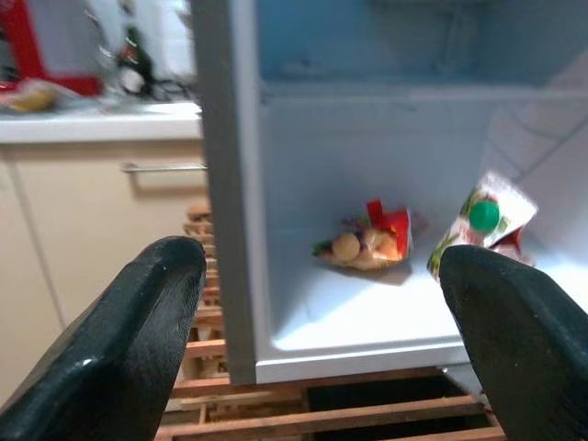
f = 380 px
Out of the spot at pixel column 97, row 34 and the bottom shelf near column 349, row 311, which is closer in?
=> The bottom shelf near column 349, row 311.
